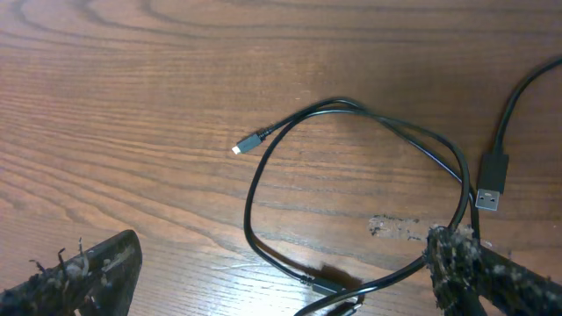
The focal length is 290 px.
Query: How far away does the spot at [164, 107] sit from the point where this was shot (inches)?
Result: Roughly 11.2 in from the viewpoint.
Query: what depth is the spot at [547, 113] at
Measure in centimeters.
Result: About 19.4 cm.
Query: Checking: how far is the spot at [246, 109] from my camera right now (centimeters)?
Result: About 25.8 cm.
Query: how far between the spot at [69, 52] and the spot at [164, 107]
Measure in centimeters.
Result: Looks like 15.8 cm.
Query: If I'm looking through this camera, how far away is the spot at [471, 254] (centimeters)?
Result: The camera is 7.5 cm from the spot at [471, 254].
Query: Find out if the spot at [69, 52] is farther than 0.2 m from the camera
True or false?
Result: True
